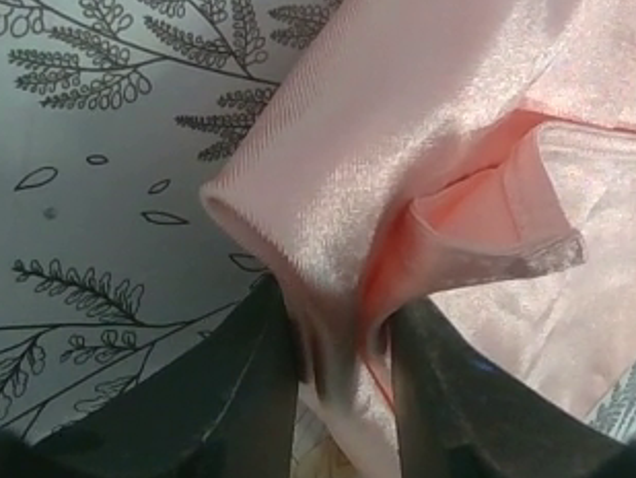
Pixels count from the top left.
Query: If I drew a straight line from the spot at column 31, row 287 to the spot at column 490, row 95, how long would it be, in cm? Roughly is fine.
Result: 9 cm.
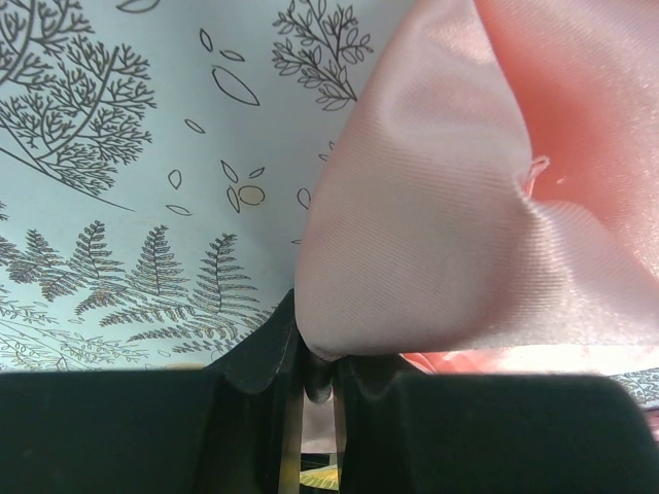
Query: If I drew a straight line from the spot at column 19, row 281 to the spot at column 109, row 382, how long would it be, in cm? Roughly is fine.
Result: 14 cm.
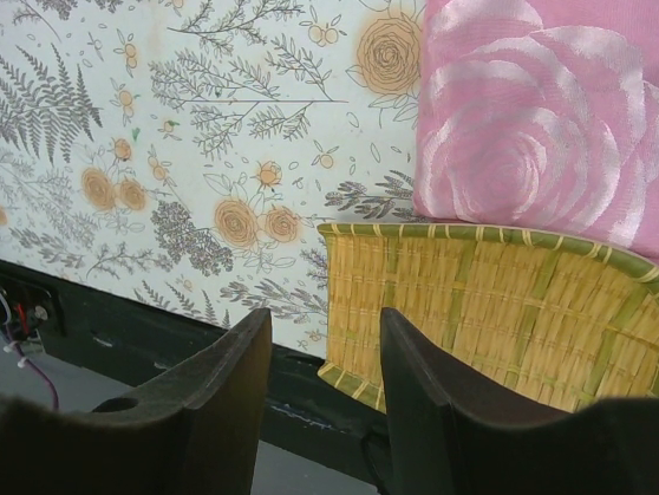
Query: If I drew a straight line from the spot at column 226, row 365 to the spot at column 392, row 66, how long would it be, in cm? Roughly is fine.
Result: 22 cm.
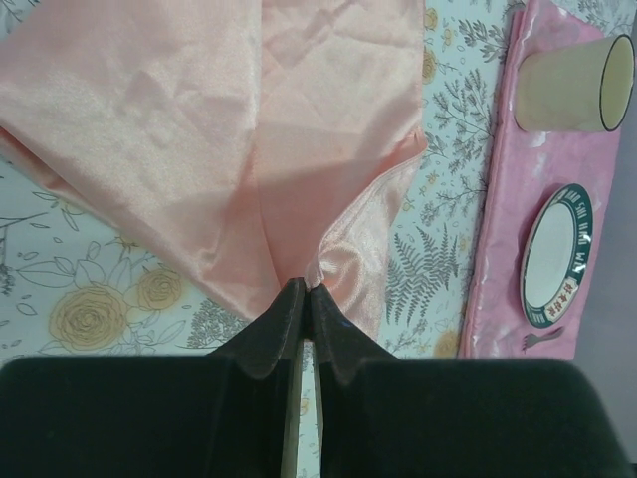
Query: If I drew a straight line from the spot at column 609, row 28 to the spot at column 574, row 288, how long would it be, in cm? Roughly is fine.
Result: 37 cm.
